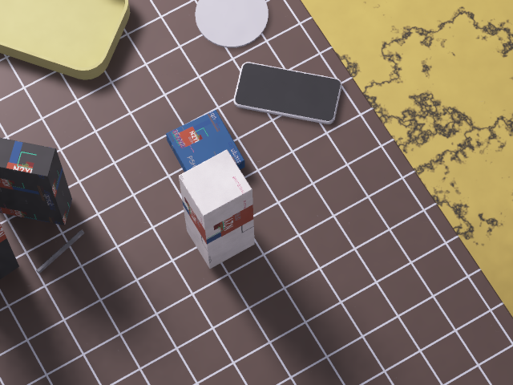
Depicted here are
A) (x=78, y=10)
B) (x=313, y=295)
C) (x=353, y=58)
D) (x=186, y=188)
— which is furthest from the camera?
(x=353, y=58)

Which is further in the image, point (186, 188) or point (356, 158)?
point (356, 158)

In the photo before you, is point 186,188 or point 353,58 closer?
point 186,188

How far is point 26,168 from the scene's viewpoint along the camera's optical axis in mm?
2116

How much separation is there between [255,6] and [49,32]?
0.30 meters

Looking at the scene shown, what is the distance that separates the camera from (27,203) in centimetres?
222.2

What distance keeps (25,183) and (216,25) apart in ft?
1.32

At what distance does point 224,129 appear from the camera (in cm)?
229.7

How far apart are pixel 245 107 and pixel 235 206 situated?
0.898 feet

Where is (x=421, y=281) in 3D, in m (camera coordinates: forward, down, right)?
(2.239, 0.119, 0.221)

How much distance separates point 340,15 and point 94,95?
112.3cm

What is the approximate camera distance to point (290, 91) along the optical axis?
2.34 metres

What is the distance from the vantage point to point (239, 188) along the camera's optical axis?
6.808 ft

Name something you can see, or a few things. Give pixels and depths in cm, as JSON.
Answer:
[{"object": "box", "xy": [203, 141], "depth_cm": 229.0}]

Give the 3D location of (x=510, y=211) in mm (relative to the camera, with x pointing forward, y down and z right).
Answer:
(3212, 36, 491)

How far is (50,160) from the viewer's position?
83.44 inches

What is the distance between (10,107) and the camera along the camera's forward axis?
2.34 m

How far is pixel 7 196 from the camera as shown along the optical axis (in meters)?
2.21
